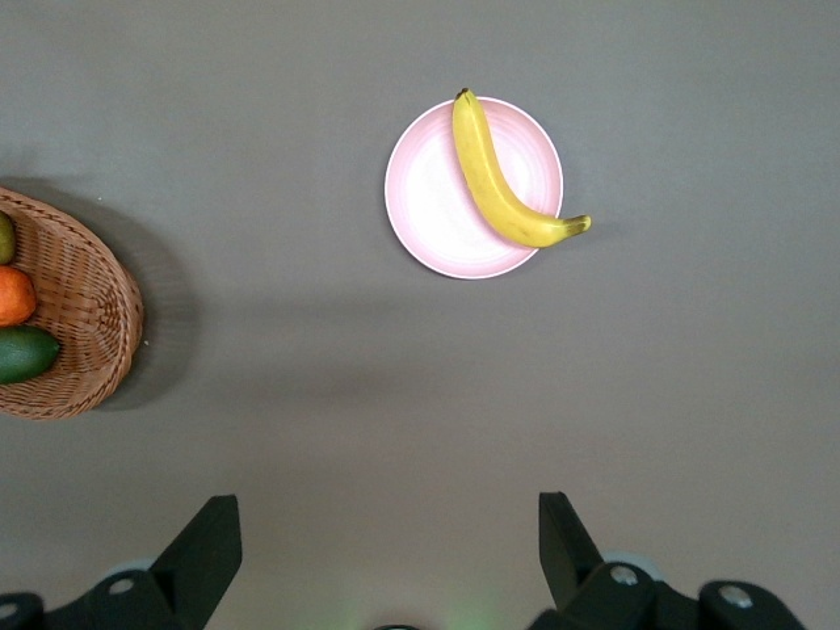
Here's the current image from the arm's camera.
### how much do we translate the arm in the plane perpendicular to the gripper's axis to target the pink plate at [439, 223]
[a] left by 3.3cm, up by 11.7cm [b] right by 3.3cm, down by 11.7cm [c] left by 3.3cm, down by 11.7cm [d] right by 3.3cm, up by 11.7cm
d

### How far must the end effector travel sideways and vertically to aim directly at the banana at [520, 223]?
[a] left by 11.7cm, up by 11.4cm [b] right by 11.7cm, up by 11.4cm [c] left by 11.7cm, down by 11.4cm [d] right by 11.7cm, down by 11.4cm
b

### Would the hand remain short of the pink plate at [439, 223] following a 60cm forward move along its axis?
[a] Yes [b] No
b

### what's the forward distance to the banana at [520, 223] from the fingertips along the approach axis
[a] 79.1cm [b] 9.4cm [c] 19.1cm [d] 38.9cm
d

